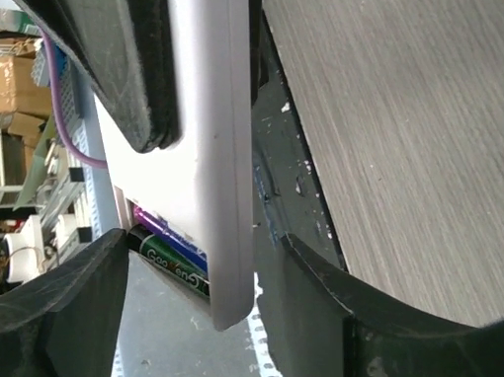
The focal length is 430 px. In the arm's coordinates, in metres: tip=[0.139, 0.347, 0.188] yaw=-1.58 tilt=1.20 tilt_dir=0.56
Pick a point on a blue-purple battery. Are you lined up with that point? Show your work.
Blue-purple battery: pixel (171, 234)
Spot straight below the gripper: (450, 218)
Error right in the image ≈ 0.021 m (as if seen from straight overhead; perspective puts the point's pixel left of the landing spot)
Error up in the image ≈ 0.003 m
Image right, in the arm's axes = (cos(yaw), sin(yaw)) = (cos(-1.58), sin(-1.58)) = (-0.009, -1.000)
Image up, in the arm's axes = (-sin(yaw), cos(yaw)) = (1.000, -0.009)
Move = error right · image right + error up · image up = 0.021 · (-0.009, -1.000) + 0.003 · (1.000, -0.009) = (0.003, -0.021) m
Goal = tip + move = (0.139, 0.347) + (0.003, -0.021) = (0.142, 0.326) m
Distance to move = √(0.003² + (-0.021)²) = 0.021 m
Lined up (within 0.02 m)? 0.021 ≥ 0.02, so no
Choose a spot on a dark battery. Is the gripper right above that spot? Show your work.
Dark battery: pixel (174, 265)
Spot straight below the gripper: (450, 218)
Error right in the image ≈ 0.017 m (as if seen from straight overhead; perspective puts the point's pixel left of the landing spot)
Error up in the image ≈ -0.007 m
Image right, in the arm's axes = (cos(yaw), sin(yaw)) = (cos(-1.58), sin(-1.58)) = (-0.009, -1.000)
Image up, in the arm's axes = (-sin(yaw), cos(yaw)) = (1.000, -0.009)
Move = error right · image right + error up · image up = 0.017 · (-0.009, -1.000) + (-0.007) · (1.000, -0.009) = (-0.007, -0.017) m
Goal = tip + move = (0.139, 0.347) + (-0.007, -0.017) = (0.132, 0.330) m
Distance to move = √((-0.007)² + (-0.017)²) = 0.018 m
Lined up (within 0.02 m)? 0.018 < 0.02, so yes
